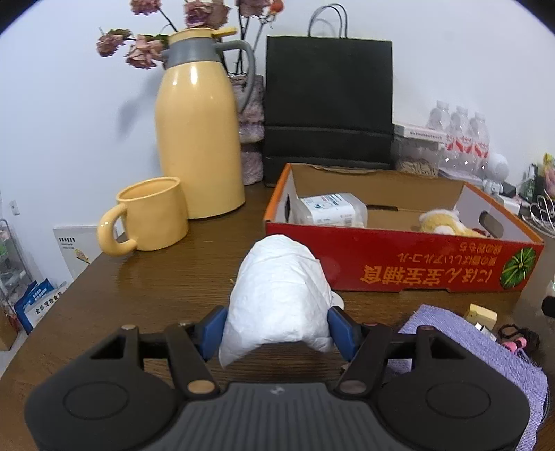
1. Of the two, the black paper bag at [328, 107] and the red cardboard box at [399, 260], which is closest to the camera?
The red cardboard box.
2. So how far is the yellow mug at [149, 215] from the yellow thermos jug at [201, 132]?
14.0 cm.
3. How much more depth does the yellow thermos jug at [201, 132] have than pixel [386, 264]?
11.5 cm.
4. Where along the depth axis is the white wrapped pack at [330, 210], counting from the camera?
30.1 cm.
5. Verify: pixel [443, 187] has smaller depth from the camera than the brown wooden table at [156, 288]. Reply YES or NO.
NO.
6. Find the real distance, not the image one, between the white wrapped pack at [330, 210] and the black paper bag at [328, 107].
26.2 cm.
